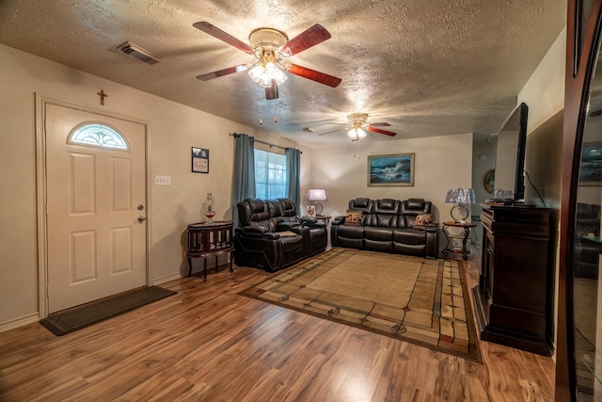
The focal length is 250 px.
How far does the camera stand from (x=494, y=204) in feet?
7.41

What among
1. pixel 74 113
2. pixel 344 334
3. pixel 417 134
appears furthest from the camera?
pixel 417 134

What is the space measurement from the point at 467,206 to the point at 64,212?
6.41m

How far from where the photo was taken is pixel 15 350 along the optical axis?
1.93m

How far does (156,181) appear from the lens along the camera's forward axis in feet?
10.9

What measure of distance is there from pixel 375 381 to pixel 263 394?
0.71 metres

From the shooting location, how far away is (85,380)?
1633mm

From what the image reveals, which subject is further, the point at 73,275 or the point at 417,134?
the point at 417,134

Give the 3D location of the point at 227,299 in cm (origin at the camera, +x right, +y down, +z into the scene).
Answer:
(-83, 111, 284)

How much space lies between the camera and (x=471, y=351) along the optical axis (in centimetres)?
193

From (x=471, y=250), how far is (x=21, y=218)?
6.77 meters

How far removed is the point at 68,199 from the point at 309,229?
11.2ft

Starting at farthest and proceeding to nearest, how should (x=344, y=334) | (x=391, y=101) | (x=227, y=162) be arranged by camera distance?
(x=227, y=162) → (x=391, y=101) → (x=344, y=334)

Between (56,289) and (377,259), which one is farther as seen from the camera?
(377,259)

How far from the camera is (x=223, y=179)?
4301 millimetres

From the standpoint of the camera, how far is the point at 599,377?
35.9 inches

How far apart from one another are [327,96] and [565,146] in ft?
8.21

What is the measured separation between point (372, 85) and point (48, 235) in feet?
12.0

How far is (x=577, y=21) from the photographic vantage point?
0.97 meters

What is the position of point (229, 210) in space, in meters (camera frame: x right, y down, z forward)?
(-1.26, 0.16, 4.43)

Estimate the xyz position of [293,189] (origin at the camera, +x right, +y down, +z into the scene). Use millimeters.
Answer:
(-166, -265, 5938)

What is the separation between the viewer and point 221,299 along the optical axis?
9.31ft

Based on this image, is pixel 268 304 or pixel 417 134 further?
pixel 417 134
